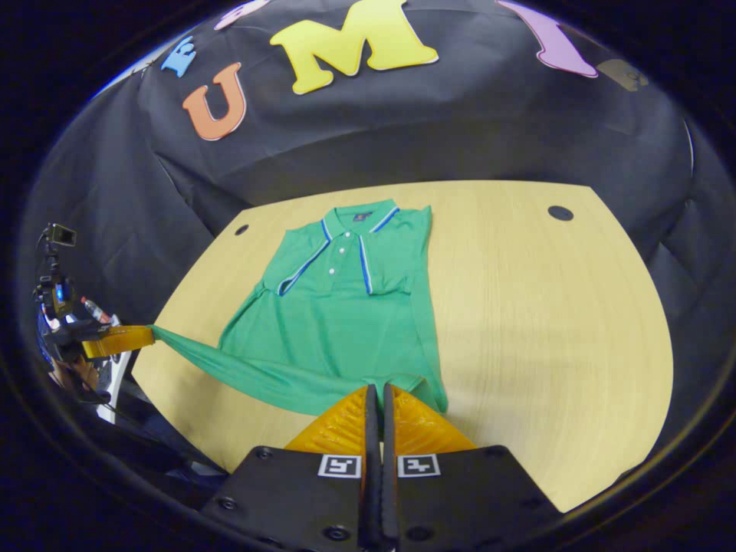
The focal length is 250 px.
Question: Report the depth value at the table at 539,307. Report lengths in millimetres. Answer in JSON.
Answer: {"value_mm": 262}

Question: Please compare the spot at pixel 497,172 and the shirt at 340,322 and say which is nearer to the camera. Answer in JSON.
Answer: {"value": "shirt at 340,322"}

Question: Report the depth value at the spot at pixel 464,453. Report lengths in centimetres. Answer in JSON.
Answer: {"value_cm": 5.9}

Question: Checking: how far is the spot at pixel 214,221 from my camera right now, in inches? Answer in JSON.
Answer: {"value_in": 34.6}

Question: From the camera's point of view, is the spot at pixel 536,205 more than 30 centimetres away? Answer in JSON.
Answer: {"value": true}

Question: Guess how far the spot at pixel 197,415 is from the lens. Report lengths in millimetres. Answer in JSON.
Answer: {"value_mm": 276}

